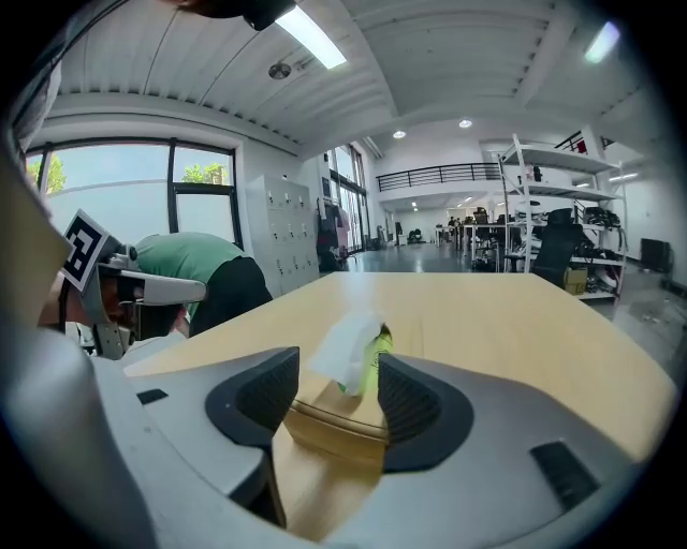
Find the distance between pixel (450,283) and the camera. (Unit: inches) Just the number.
20.5
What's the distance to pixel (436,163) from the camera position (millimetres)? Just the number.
3663
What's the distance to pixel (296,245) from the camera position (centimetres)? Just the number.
215.5
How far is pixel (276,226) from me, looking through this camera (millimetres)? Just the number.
1841
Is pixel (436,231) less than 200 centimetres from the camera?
No.
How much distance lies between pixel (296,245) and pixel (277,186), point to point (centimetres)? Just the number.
80.5
